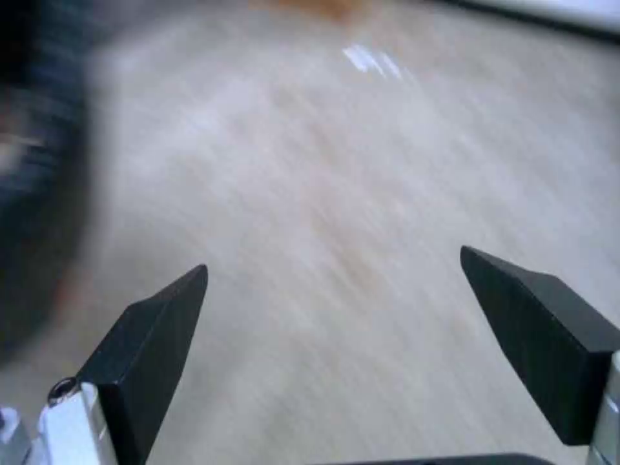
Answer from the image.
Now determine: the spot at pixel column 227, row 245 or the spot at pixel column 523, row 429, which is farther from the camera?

the spot at pixel column 227, row 245

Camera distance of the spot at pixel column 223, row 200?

46.8 cm

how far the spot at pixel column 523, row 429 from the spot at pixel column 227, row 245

36.8 cm

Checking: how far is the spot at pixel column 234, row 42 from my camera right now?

74.2 cm

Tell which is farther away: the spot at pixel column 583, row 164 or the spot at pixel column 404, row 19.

the spot at pixel column 404, row 19

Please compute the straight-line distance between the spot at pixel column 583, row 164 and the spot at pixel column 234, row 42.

73.0 cm

